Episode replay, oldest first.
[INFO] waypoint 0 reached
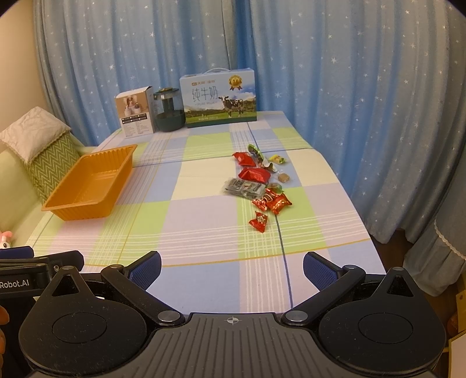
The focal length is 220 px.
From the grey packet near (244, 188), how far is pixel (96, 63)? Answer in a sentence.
The real-world distance between the grey packet near (244, 188) and pixel (96, 63) is approximately 133.3cm.
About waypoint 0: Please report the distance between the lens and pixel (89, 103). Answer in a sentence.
The camera sees pixel (89, 103) at a depth of 114.3cm.
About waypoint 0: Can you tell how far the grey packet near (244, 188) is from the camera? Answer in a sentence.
The distance between the lens and the grey packet near (244, 188) is 44.6cm.
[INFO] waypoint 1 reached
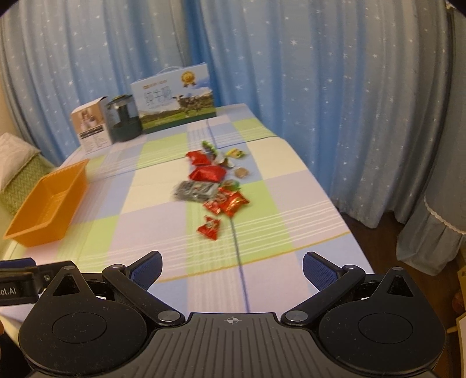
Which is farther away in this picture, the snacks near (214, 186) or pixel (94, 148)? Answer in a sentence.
Depth comparison of the snacks near (214, 186) and pixel (94, 148): the farther is pixel (94, 148).
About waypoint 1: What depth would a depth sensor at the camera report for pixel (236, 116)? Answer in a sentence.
In camera coordinates, pixel (236, 116) has a depth of 71.7cm.
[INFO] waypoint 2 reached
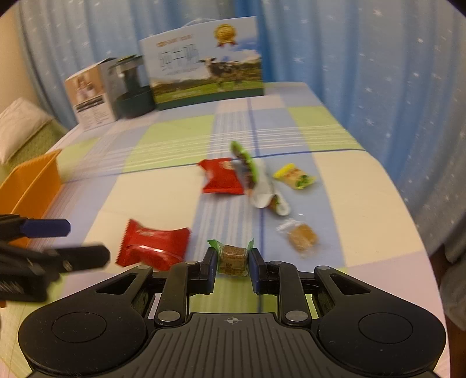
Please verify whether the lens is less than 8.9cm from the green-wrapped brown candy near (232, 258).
No.
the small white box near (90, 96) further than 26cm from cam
Yes.
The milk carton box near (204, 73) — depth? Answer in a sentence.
The estimated depth of the milk carton box near (204, 73) from the camera is 44.0cm.
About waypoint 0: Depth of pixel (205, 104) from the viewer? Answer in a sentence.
Pixel (205, 104) sits 74.8cm from the camera.
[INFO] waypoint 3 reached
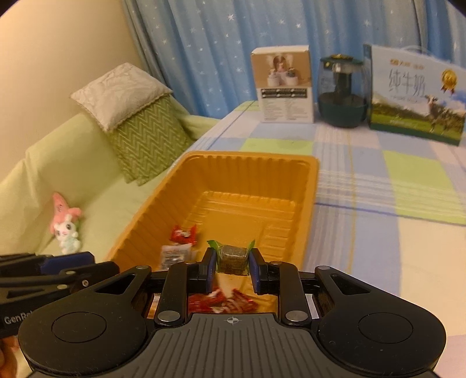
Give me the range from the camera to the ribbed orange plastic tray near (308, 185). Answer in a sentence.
The camera is separated from the ribbed orange plastic tray near (308, 185) by 24.2cm.
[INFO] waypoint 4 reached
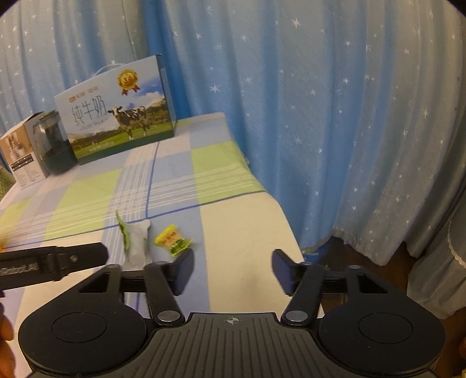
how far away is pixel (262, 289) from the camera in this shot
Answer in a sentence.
From the viewpoint of this photo, pixel (262, 289) is 19.0cm away.
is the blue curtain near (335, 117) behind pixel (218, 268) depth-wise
Yes.
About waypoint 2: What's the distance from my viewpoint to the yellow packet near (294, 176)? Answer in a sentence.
From where the picture was taken, the yellow packet near (294, 176) is about 23.9cm away.
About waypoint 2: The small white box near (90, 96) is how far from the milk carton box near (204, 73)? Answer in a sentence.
The 3D distance between the milk carton box near (204, 73) and the small white box near (90, 96) comes to 33.0cm.
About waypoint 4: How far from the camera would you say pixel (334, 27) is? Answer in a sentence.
Looking through the camera, pixel (334, 27) is about 41.2cm away.
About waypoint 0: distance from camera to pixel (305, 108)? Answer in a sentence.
The camera depth at pixel (305, 108) is 89.2cm.
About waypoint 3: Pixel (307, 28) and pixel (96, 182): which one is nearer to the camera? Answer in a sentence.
Of pixel (307, 28) and pixel (96, 182), the lower depth value goes to pixel (307, 28).
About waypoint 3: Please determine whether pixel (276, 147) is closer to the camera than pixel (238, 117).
Yes.
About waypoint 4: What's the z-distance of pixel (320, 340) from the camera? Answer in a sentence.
The estimated depth of pixel (320, 340) from the camera is 4.5cm.
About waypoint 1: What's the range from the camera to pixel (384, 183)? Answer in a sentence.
The distance between the camera and pixel (384, 183) comes out to 94.9cm.
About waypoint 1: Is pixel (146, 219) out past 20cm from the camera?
Yes.
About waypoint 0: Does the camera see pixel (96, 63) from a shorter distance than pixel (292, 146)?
No.
